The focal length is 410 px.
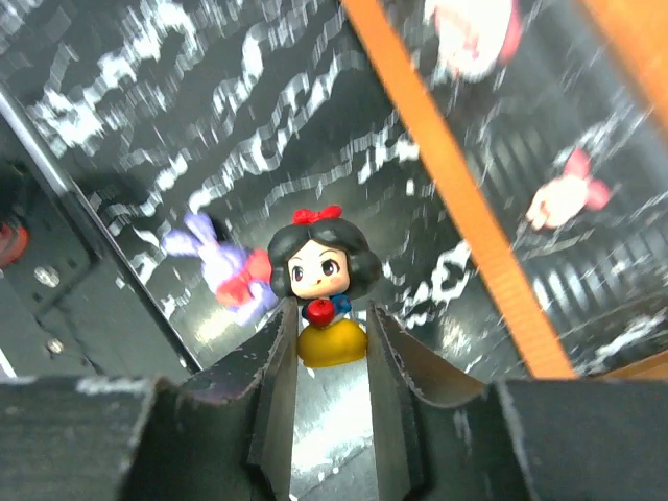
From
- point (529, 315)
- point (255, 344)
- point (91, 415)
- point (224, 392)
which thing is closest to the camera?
point (91, 415)

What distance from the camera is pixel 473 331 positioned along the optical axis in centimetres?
25.9

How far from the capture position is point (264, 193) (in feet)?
0.973

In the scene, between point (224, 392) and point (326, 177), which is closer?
point (224, 392)

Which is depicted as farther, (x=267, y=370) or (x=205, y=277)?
(x=205, y=277)

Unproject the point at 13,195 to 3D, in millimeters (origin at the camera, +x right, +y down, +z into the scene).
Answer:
(-247, -45, 306)

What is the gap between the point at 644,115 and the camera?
251 millimetres

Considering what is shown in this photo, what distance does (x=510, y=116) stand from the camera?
0.267 metres

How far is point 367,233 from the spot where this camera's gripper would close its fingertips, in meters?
0.136

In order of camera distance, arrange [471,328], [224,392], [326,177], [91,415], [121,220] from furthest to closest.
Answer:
[121,220] → [326,177] → [471,328] → [224,392] → [91,415]

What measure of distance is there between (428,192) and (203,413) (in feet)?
0.817

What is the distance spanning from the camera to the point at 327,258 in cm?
13.4

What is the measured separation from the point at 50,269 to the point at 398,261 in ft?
0.880

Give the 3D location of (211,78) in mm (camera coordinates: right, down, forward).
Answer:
(-98, -137, 315)

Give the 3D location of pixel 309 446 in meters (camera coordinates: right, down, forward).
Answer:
(-0.019, 0.128, 0.272)

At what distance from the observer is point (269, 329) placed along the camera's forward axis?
110mm

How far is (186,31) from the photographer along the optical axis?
324 millimetres

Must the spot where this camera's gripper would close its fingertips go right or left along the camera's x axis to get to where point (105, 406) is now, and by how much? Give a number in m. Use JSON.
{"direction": "left", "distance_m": 0.017}

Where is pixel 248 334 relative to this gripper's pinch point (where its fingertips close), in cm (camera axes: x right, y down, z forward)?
(-6.1, 3.7, 13.9)

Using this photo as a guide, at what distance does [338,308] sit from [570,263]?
0.186m

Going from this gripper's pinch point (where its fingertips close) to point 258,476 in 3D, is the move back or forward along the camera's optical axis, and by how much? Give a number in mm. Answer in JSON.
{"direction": "back", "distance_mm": 83}

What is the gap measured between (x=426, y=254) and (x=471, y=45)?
0.124m

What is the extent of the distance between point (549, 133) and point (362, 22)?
0.466 ft

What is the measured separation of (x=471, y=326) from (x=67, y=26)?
1.341 feet

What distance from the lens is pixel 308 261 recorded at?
0.134 m

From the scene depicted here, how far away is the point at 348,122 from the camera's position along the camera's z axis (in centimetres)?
28.9

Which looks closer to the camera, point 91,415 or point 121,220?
point 91,415
